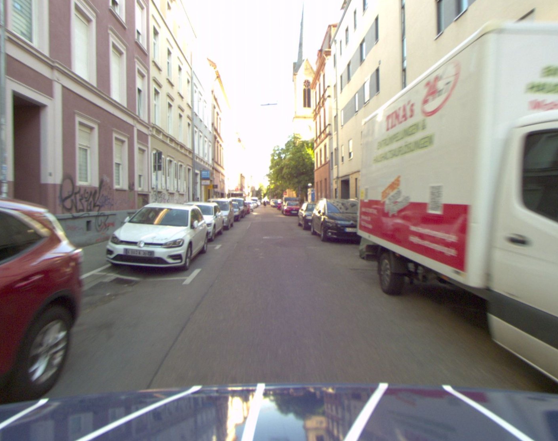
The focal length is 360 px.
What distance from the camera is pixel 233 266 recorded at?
9237mm

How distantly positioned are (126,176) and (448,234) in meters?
13.3

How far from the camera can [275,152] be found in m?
56.8

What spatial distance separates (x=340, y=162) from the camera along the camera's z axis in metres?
30.1

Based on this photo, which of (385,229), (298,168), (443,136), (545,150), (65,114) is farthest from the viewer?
(298,168)

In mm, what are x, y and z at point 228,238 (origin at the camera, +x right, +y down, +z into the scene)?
(-2216, 768, 15592)

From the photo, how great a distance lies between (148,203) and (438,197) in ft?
50.8

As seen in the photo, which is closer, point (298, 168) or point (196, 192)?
point (196, 192)

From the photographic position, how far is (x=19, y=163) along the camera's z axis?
900cm

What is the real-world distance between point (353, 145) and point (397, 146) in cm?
2086

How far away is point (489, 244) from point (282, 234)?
13505 mm

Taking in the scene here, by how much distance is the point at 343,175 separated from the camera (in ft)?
95.7

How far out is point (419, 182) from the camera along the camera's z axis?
4562 millimetres

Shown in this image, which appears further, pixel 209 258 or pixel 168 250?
pixel 209 258

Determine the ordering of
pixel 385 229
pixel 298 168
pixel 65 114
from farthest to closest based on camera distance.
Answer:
pixel 298 168 > pixel 65 114 > pixel 385 229

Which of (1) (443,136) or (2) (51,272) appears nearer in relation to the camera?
(2) (51,272)

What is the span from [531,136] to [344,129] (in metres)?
26.1

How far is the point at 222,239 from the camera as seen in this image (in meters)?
15.5

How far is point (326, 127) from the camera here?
117 ft

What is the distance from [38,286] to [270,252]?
868 centimetres

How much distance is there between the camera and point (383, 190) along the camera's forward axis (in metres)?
5.97

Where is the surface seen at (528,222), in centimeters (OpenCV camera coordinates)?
(196, 1, 297)

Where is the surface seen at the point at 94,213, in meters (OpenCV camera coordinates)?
(-6.14, -0.24, 11.71)
